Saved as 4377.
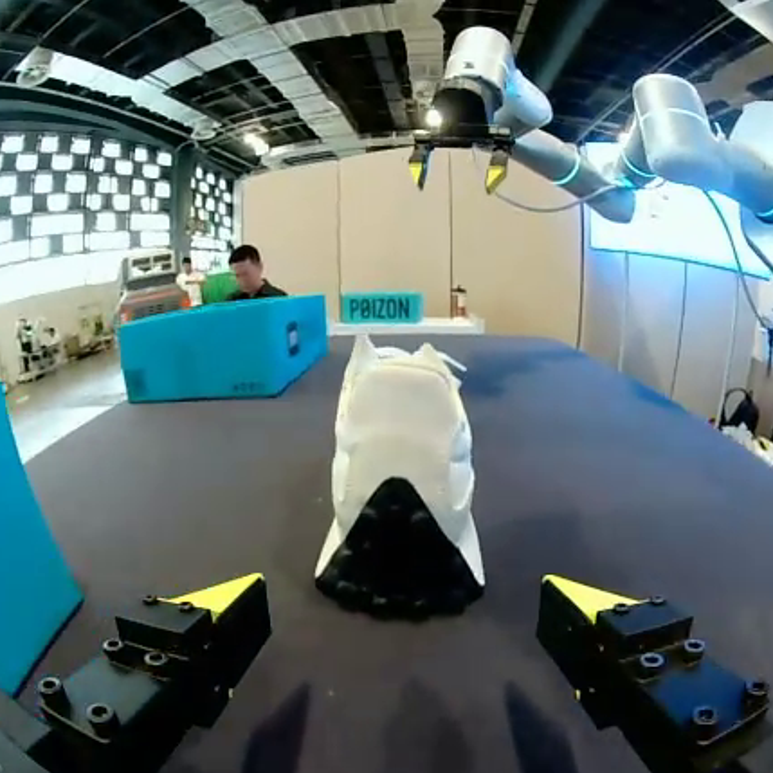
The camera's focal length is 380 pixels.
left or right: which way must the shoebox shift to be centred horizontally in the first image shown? right
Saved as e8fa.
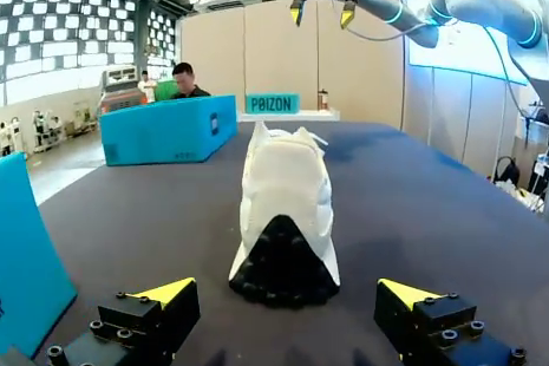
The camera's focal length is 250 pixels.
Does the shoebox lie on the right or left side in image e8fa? left
